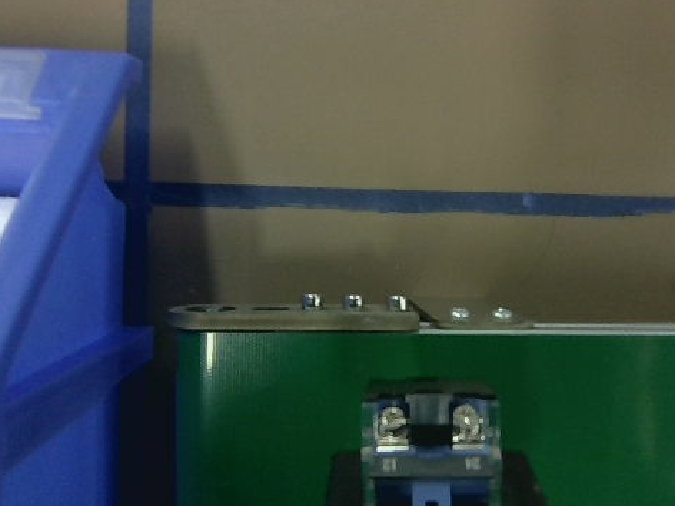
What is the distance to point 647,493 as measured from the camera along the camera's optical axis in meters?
0.232

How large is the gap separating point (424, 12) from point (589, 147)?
10.0 centimetres

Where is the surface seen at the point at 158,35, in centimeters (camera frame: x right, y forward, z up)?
(-7.9, 30.0, 9.6)

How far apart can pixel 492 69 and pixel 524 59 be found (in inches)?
0.61

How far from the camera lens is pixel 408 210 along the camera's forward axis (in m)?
0.308

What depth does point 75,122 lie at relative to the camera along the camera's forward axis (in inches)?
8.83

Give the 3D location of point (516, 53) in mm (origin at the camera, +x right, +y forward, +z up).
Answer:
(83, 303, 92)

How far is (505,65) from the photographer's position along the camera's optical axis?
0.304m

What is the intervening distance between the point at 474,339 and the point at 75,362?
0.445 feet

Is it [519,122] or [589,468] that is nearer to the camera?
[589,468]

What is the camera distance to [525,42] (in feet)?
0.992

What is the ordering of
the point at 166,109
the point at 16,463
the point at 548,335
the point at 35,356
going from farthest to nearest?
the point at 166,109, the point at 548,335, the point at 35,356, the point at 16,463

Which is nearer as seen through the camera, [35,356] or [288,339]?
[35,356]

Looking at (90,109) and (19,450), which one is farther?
(90,109)

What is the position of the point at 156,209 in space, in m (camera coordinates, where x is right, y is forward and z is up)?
(-0.081, 0.305, 0.020)

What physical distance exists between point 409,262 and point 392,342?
81 mm

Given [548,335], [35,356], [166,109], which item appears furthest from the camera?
[166,109]

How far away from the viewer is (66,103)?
0.234 metres

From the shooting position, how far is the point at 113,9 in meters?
0.300

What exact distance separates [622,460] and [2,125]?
0.250 meters

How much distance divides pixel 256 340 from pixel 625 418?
134 millimetres

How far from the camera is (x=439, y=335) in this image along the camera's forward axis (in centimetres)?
23.2

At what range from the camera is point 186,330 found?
232mm
